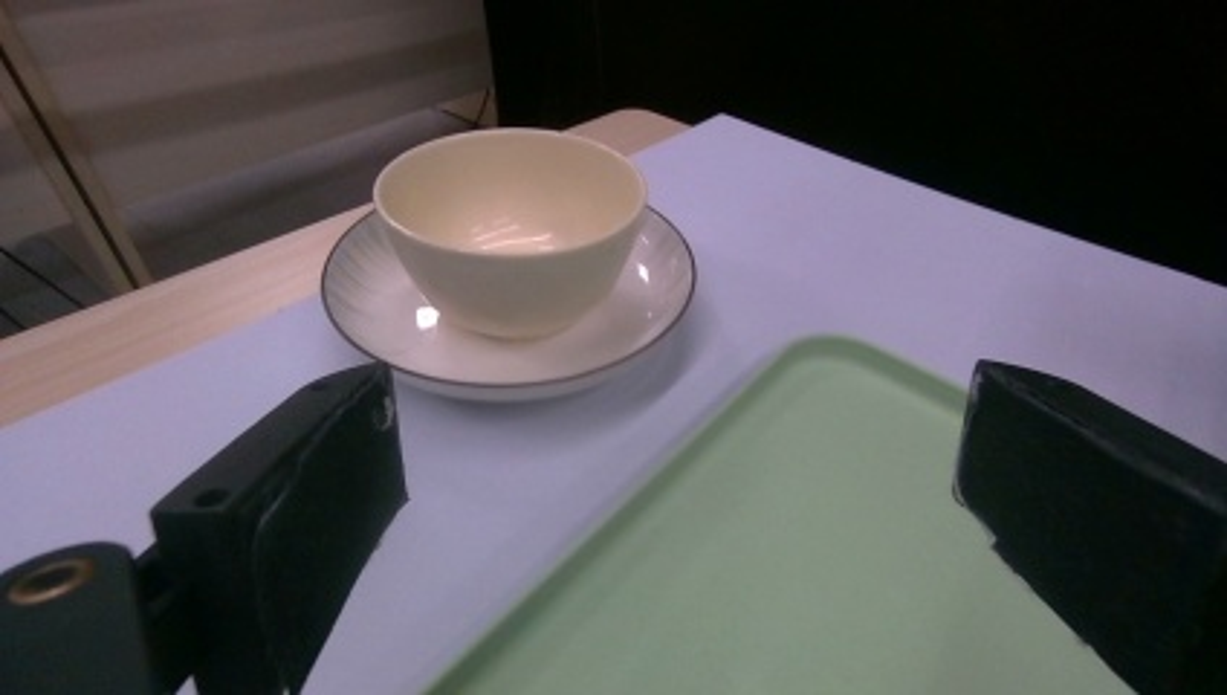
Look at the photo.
Would you say the bowl is wider than 4 cm? (Y/N)
Answer:
Y
Between the tray and the bowl, what's closest to the camera? Answer in a sentence.
Answer:
Looking at the tray and the bowl, the camera sits closer to the tray.
Work out how far the plate located at <371, 293> is from the camera's viewpoint. Give it in centimeters. Answer in a sentence.
Answer:
In this image, the depth of the plate located at <371, 293> is roughly 31 cm.
